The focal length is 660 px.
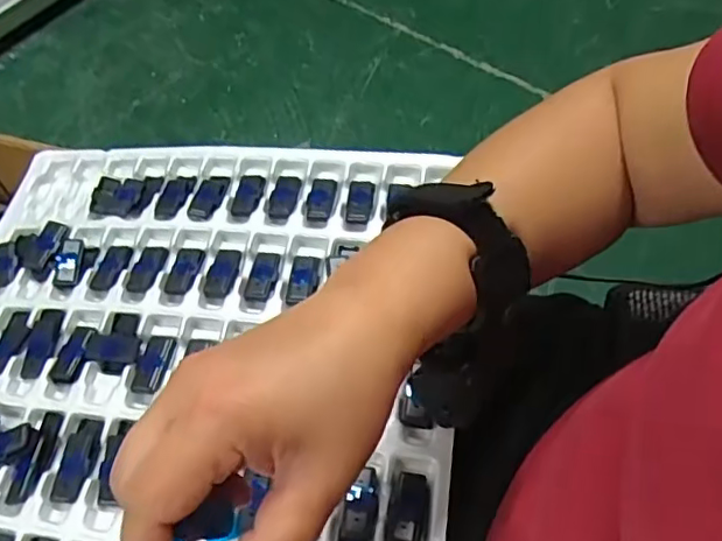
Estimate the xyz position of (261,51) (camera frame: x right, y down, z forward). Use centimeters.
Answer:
(-18.9, -41.6, 124.6)

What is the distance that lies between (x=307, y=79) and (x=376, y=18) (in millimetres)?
193

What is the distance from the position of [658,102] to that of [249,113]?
37.09 inches

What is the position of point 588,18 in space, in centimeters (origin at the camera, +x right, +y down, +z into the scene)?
(46.1, -51.3, 135.7)

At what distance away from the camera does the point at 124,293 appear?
434 mm

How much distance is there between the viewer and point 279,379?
0.715 ft

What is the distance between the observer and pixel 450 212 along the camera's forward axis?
0.28 m

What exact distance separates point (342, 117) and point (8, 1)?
725mm

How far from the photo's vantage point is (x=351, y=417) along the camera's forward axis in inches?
8.80

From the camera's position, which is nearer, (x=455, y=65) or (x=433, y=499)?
(x=433, y=499)

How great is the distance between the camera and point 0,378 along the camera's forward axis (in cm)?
41.4

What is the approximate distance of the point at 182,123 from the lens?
3.822ft

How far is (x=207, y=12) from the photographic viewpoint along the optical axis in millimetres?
1320

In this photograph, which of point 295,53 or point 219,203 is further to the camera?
point 295,53

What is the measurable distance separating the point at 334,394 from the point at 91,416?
23.1 centimetres

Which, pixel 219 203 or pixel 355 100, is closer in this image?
pixel 219 203

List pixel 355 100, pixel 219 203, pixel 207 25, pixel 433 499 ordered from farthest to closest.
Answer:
1. pixel 207 25
2. pixel 355 100
3. pixel 219 203
4. pixel 433 499

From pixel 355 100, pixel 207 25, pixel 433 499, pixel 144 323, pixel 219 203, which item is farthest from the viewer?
pixel 207 25

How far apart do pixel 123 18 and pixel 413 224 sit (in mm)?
1228

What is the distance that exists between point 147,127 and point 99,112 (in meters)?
0.10

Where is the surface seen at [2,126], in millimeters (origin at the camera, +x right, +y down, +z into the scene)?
(-644, -259, 1159)

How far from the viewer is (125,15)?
1.30 metres

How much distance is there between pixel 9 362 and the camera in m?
0.42
